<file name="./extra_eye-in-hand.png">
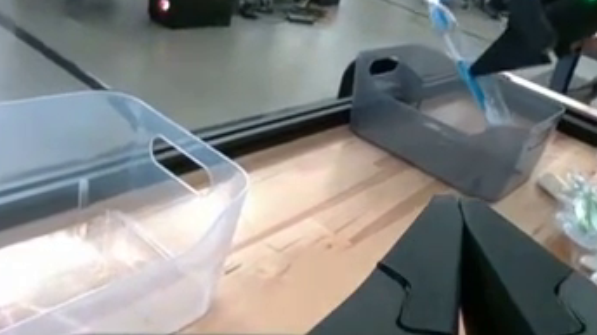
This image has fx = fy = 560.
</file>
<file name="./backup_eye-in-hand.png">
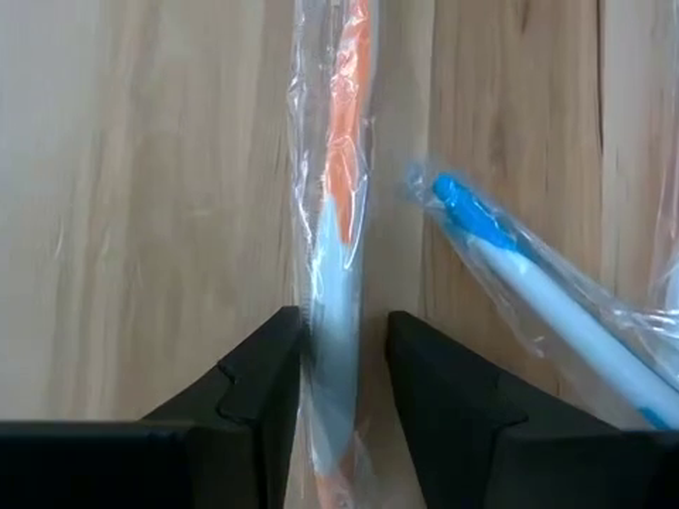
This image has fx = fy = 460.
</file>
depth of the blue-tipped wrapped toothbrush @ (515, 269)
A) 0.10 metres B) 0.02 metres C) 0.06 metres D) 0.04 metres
A
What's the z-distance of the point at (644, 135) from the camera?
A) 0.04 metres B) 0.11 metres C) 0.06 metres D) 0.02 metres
B
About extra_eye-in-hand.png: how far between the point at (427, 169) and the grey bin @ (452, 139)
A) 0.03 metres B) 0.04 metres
B
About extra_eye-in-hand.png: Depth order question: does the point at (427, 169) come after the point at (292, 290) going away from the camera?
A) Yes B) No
A
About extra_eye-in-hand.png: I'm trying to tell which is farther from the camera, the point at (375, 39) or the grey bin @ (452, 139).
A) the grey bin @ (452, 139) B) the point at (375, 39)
B
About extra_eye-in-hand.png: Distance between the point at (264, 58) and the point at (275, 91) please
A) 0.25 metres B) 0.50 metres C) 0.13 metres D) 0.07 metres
B
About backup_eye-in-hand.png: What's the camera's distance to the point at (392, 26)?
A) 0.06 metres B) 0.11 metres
B
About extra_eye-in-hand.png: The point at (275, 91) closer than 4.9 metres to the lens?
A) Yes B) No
A
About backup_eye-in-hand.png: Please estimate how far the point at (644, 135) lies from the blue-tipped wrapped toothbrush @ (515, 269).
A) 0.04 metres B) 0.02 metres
A
